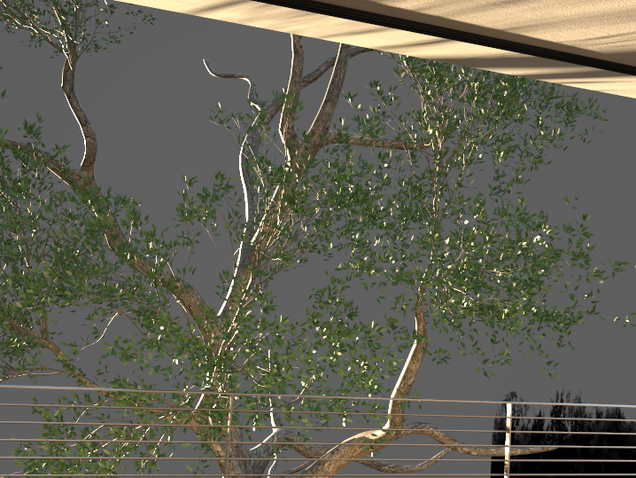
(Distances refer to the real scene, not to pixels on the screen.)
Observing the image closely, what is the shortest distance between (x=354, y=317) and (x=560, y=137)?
10.9 ft

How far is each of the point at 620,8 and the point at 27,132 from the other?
7358 millimetres

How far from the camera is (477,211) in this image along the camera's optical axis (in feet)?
23.4

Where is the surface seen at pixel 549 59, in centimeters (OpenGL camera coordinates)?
(114, 88, -383)

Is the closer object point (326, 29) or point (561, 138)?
point (326, 29)

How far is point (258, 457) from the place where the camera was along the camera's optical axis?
40.5 ft

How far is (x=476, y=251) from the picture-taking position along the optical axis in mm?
6364

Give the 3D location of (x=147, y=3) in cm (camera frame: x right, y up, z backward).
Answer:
(-81, 112, -381)

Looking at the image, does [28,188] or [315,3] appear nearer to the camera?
[315,3]

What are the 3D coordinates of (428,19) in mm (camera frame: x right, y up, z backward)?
(473, 934, -3342)

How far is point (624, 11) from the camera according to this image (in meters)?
2.85

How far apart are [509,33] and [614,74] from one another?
917 mm

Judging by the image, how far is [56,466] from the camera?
712 cm

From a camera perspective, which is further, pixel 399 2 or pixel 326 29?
pixel 326 29

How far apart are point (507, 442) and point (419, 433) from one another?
7.19 metres

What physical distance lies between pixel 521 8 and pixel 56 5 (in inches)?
293

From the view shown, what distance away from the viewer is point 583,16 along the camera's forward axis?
298 cm

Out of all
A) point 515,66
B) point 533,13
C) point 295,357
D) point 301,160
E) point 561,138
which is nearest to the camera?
point 533,13

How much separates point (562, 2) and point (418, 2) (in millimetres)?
559

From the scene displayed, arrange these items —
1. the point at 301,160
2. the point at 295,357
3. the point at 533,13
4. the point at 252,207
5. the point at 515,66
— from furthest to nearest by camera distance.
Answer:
the point at 252,207
the point at 301,160
the point at 295,357
the point at 515,66
the point at 533,13

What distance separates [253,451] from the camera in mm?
12432

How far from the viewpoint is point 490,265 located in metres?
7.55

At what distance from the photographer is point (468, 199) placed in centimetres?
742
